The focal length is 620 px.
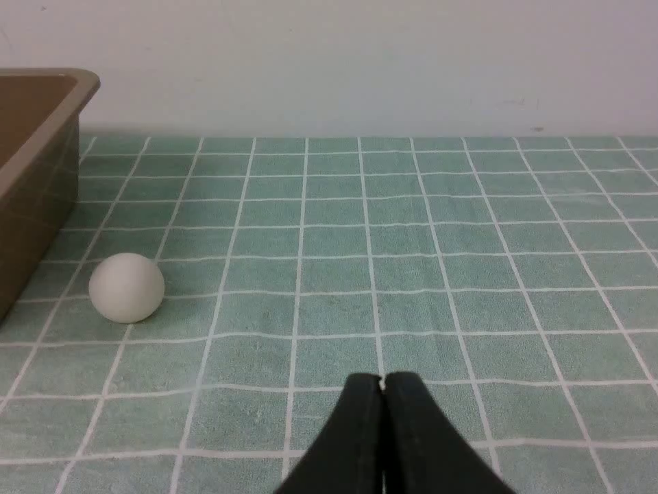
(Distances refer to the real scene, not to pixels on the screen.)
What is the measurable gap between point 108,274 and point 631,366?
29.0 cm

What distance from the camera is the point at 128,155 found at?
562mm

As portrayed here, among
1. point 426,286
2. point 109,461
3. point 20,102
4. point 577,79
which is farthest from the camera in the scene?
point 577,79

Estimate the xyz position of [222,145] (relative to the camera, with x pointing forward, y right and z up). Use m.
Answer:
(0.573, -0.096, 0.092)

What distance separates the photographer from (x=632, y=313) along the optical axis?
364 mm

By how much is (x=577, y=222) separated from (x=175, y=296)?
0.29m

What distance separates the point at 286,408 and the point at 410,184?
0.805ft

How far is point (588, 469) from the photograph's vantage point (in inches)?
10.82

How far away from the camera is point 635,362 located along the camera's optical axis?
330mm

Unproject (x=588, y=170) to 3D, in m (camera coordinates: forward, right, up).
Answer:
(0.515, 0.218, 0.064)

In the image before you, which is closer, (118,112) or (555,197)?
(555,197)

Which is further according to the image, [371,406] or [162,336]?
[162,336]

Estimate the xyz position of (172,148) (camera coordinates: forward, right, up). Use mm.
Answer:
(573, -141, 89)

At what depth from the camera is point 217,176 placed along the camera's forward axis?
1.721ft

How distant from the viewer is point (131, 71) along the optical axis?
562 mm

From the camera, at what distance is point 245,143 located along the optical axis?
1.893 ft

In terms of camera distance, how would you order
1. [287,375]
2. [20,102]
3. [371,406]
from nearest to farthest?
[371,406] < [287,375] < [20,102]

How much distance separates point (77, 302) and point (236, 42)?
27.0 cm

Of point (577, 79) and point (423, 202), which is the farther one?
point (577, 79)

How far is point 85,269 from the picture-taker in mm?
419

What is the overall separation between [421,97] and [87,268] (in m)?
0.32

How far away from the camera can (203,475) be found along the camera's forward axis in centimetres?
28.4

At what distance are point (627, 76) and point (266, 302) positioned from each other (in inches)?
15.63
